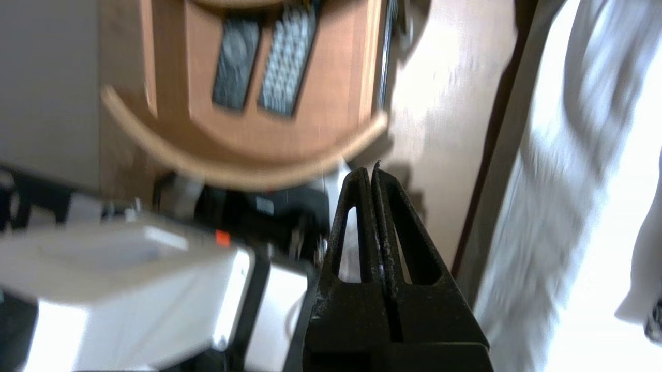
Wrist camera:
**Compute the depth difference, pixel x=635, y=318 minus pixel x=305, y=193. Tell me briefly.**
About -0.409 m.

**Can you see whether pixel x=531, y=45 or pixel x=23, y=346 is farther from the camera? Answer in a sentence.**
It's pixel x=531, y=45.

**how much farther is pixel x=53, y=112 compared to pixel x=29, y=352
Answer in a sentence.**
That's about 0.691 m.

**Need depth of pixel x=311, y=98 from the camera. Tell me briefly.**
Looks like 0.425 m.

